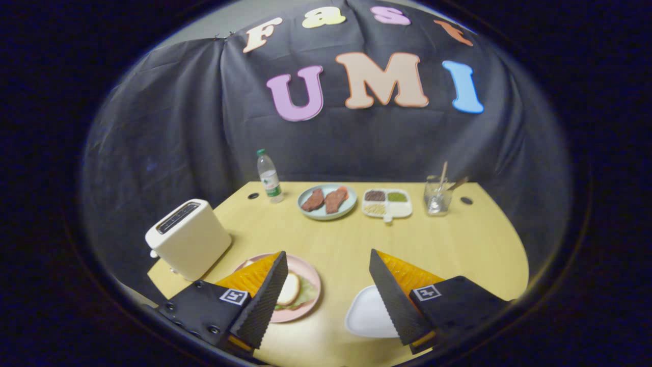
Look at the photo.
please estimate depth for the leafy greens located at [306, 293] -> Somewhere near 9.9in.
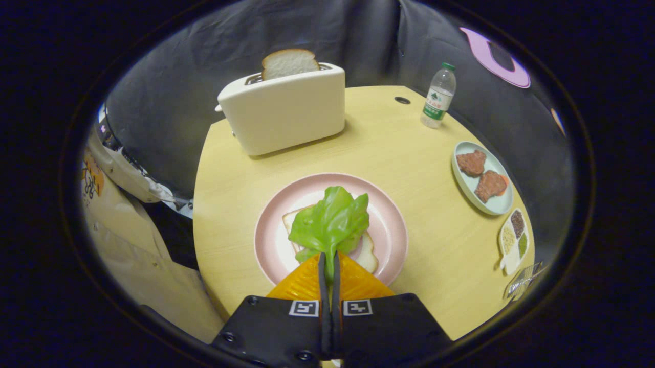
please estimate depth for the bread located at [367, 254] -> Somewhere near 7.2in.
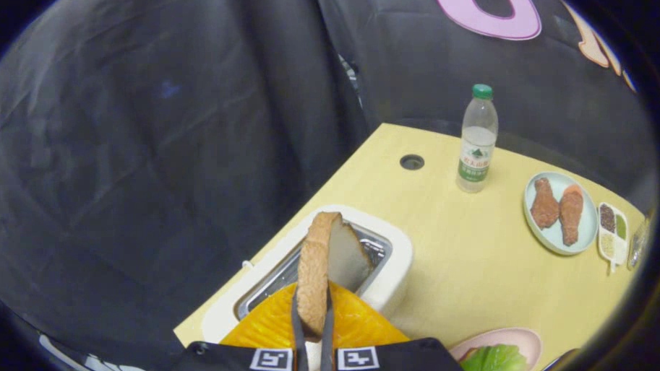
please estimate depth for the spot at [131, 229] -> Somewhere near 16.5in.
